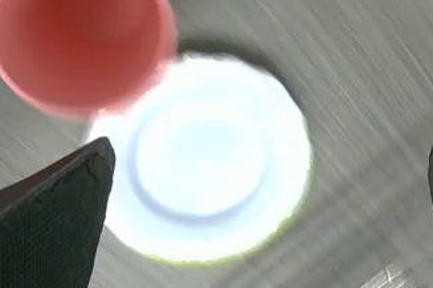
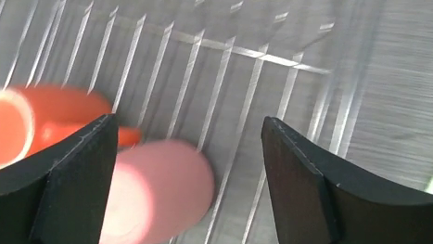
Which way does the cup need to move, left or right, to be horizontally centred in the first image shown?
Right.
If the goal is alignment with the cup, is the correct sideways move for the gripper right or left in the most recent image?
Left.
